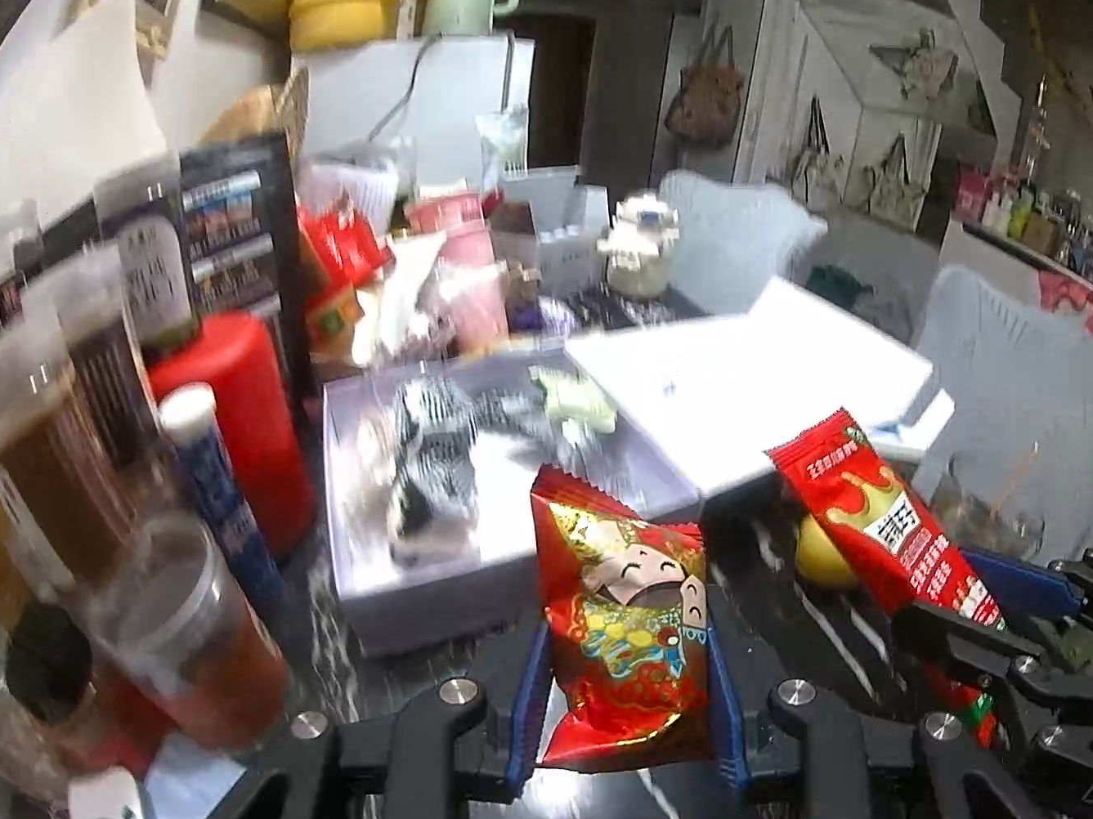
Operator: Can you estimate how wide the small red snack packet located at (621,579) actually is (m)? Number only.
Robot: 0.03
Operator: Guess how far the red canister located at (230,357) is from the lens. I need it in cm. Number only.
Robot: 21
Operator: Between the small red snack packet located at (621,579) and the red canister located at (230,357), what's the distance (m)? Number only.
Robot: 0.26
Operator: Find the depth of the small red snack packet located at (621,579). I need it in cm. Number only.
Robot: 10
